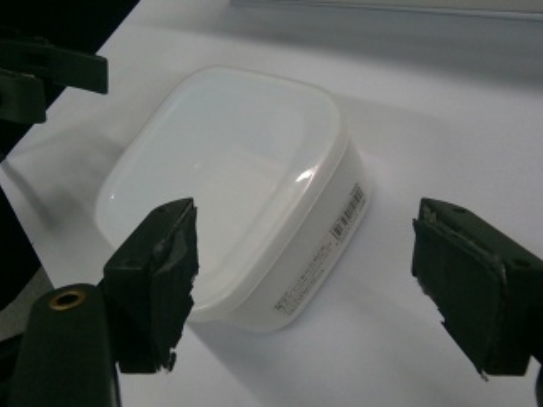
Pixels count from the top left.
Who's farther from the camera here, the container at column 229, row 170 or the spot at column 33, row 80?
spot at column 33, row 80
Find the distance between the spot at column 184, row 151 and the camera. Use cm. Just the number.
18.8
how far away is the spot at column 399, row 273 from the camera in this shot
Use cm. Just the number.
17.2
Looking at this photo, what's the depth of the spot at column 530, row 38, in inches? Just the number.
7.6
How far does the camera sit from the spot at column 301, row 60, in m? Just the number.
0.277
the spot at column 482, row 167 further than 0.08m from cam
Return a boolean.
True
